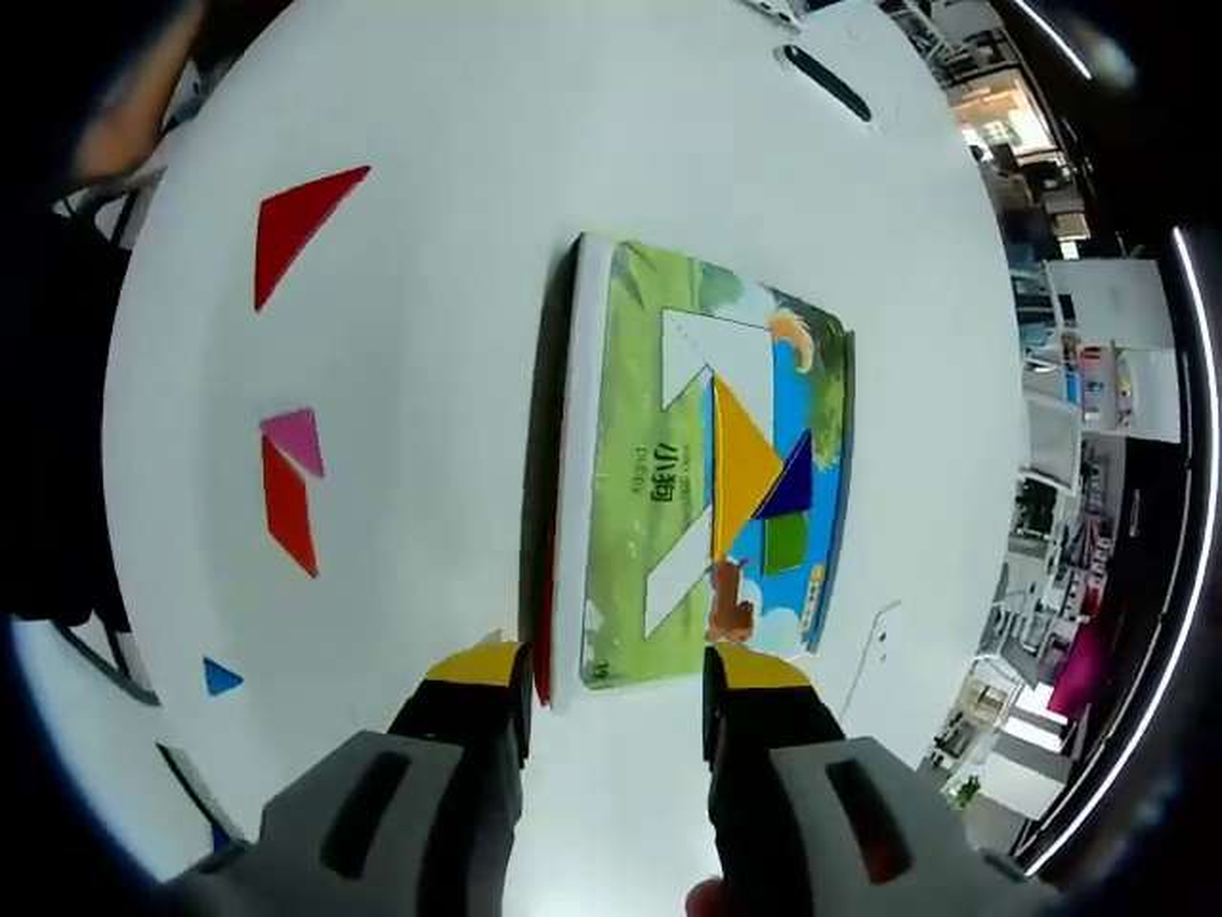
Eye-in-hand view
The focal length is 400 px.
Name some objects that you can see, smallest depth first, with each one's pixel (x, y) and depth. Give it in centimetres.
- red parallelogram piece: [285, 490], 13.0 cm
- pink triangle piece: [296, 434], 13.1 cm
- tangram puzzle book: [709, 407], 17.4 cm
- yellow triangle piece: [747, 465], 18.4 cm
- dark blue triangle piece: [793, 491], 19.7 cm
- green square piece: [785, 537], 19.8 cm

